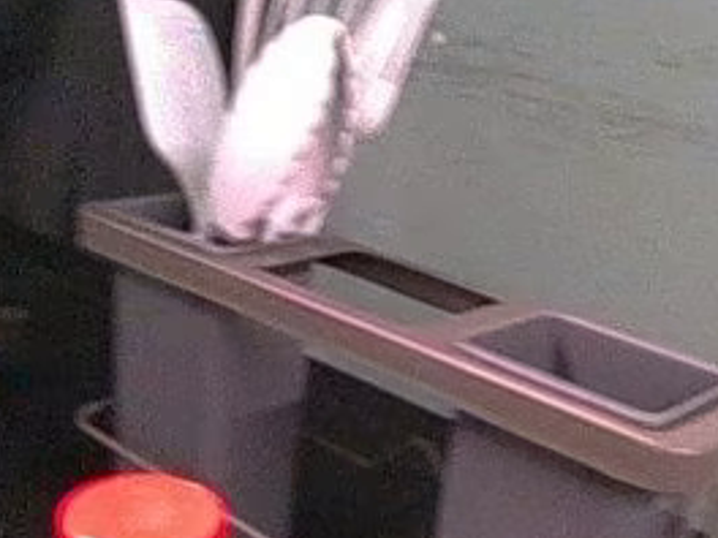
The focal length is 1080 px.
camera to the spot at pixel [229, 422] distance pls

roughly 36.2 centimetres

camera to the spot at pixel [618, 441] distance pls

roughly 24.3 centimetres

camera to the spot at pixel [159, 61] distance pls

roughly 38.5 centimetres

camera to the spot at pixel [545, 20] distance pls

roughly 88.2 centimetres

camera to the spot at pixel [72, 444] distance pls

roughly 53.9 centimetres

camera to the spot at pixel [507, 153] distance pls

roughly 92.5 centimetres

